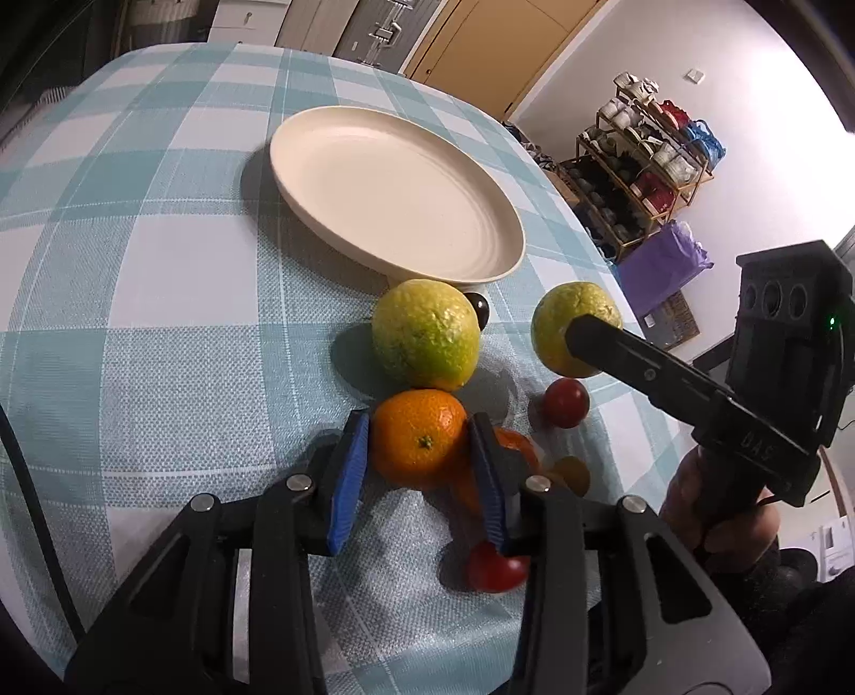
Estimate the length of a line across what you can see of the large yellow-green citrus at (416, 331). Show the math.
True size ~ 4.4 cm
Edges: (372, 326), (479, 340)
Size in pixels = sqrt((479 - 372)**2 + (340 - 326)**2) = 108 px
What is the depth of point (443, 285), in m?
0.136
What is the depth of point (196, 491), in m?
0.090
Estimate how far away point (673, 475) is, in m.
0.244
